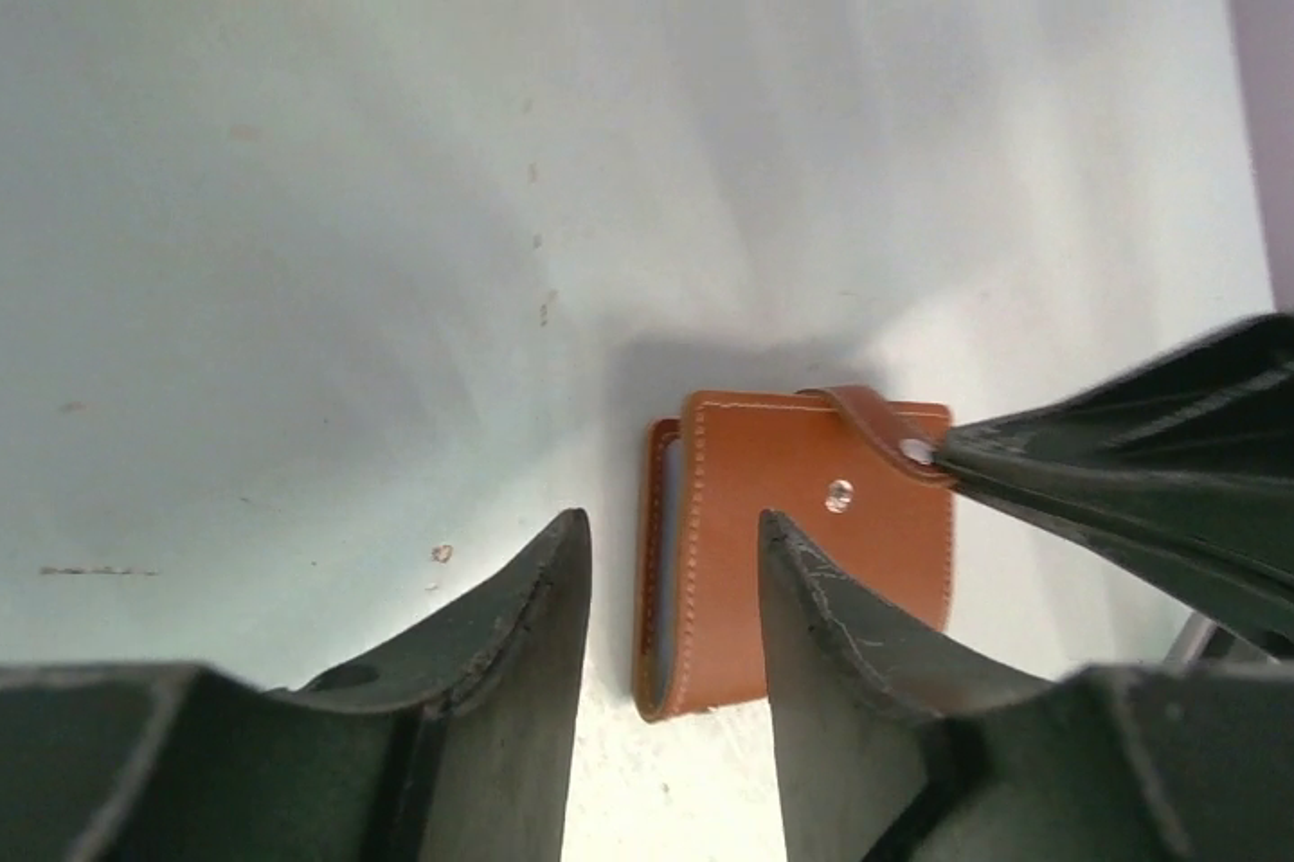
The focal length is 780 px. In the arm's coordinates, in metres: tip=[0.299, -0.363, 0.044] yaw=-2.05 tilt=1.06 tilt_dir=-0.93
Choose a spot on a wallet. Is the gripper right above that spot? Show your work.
Wallet: at (817, 456)
Spot straight below the gripper: (575, 513)
Error right in the image ≈ 0.058 m
Error up in the image ≈ 0.012 m
Image right, in the arm's axes = (cos(yaw), sin(yaw)) = (cos(-2.05), sin(-2.05)) = (-0.461, -0.887)
Image up, in the arm's axes = (-sin(yaw), cos(yaw)) = (0.887, -0.461)
Move = error right × image right + error up × image up = 0.058 × (-0.461, -0.887) + 0.012 × (0.887, -0.461) = (-0.016, -0.057) m
New position = tip + move = (0.299, -0.363) + (-0.016, -0.057) = (0.283, -0.420) m
Distance to move = √((-0.016)² + (-0.057)²) = 0.059 m
Lined up (within 0.02 m)? 0.059 ≥ 0.02, so no
